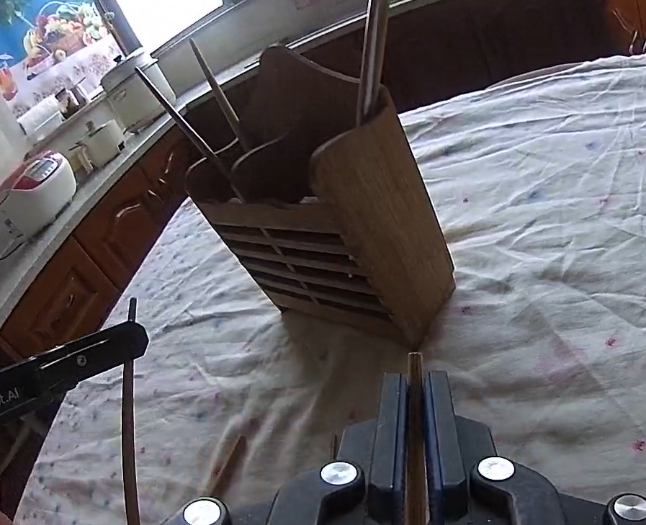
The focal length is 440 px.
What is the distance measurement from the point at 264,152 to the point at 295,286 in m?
0.097

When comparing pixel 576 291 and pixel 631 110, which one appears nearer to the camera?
pixel 576 291

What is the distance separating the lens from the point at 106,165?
56.61 inches

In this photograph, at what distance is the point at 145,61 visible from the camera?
1632 mm

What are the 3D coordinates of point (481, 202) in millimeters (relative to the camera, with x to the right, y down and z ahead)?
(127, -49, 341)

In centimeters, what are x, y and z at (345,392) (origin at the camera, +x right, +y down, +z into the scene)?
(1.2, 8.0, 26.8)

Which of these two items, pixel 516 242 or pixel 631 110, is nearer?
pixel 516 242

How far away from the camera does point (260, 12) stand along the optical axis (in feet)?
5.893

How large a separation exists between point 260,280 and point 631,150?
0.321 m

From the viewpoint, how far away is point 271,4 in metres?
1.756

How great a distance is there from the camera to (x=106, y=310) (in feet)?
3.829

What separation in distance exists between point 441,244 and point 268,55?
0.536ft

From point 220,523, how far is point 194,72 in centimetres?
238.2

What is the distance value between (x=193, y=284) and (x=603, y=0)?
1106 millimetres

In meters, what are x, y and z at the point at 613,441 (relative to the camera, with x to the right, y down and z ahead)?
(0.130, 0.084, 0.160)

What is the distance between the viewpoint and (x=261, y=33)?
6.109 ft

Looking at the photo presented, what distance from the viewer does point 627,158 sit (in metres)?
0.287

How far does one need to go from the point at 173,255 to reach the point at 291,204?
39.9cm

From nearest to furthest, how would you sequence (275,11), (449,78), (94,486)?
(94,486)
(449,78)
(275,11)

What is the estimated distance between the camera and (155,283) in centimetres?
54.6

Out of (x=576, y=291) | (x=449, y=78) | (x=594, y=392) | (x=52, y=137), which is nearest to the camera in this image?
(x=594, y=392)

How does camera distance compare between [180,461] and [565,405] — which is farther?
[180,461]

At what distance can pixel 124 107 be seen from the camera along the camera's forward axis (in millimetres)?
1644
